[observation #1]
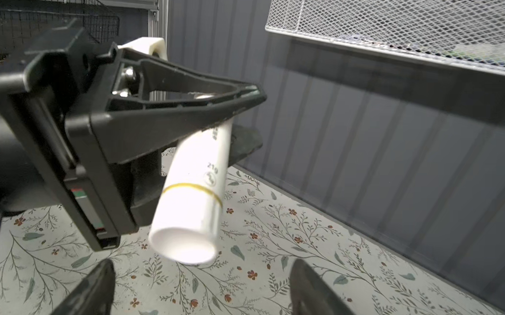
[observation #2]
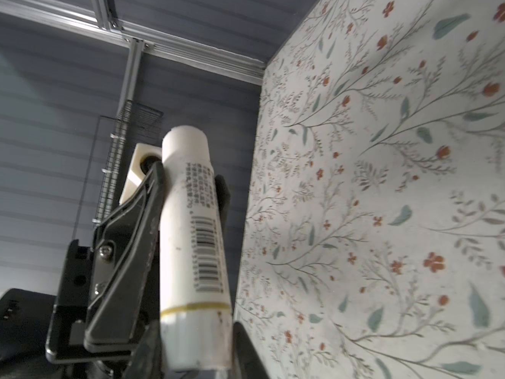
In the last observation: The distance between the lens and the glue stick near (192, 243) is 8.6 cm.
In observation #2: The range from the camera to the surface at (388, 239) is 30.9 cm.
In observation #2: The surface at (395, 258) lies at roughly 29.9 cm from the camera.
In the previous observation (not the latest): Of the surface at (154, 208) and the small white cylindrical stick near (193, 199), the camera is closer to the small white cylindrical stick near (193, 199).
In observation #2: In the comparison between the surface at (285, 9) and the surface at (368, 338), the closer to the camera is the surface at (368, 338).
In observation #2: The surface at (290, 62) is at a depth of 60.1 cm.
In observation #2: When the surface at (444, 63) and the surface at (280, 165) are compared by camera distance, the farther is the surface at (280, 165).
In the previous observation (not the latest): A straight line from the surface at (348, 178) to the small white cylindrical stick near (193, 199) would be 56.4 cm long.
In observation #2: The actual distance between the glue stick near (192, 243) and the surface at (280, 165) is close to 48.8 cm.
